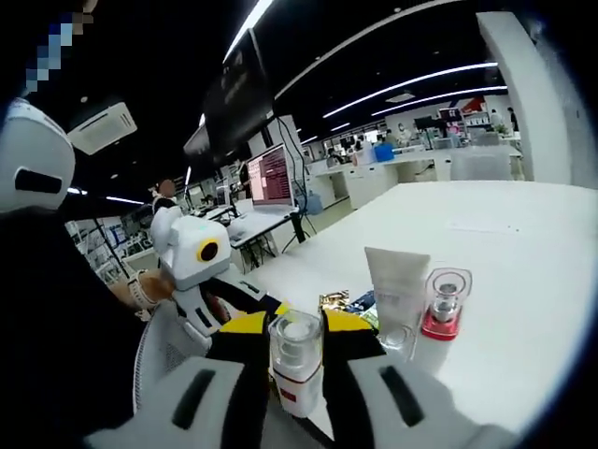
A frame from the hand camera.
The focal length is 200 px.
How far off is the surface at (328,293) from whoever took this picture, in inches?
Around 16.1 inches
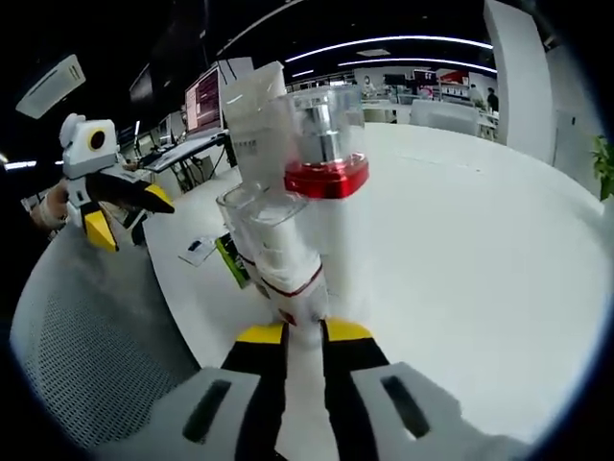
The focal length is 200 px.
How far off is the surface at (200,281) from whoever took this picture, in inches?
Around 8.9 inches
